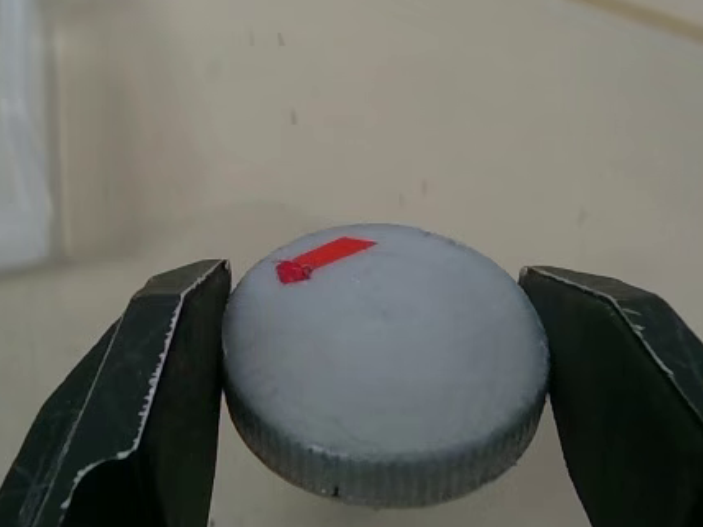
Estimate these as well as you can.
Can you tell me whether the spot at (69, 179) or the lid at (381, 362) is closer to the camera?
The lid at (381, 362)
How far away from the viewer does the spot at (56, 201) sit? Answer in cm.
16.2 cm
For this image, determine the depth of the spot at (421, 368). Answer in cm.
8.4 cm
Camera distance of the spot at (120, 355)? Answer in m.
0.068 m
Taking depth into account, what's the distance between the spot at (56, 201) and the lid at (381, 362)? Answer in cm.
11.5 cm
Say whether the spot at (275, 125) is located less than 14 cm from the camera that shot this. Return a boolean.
False
